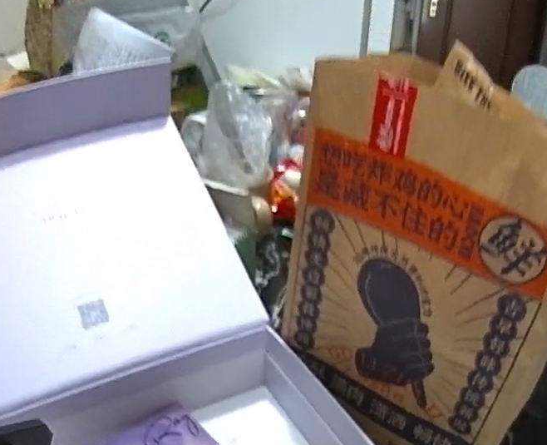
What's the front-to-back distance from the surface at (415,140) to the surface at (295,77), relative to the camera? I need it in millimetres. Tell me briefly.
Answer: By about 613 millimeters.
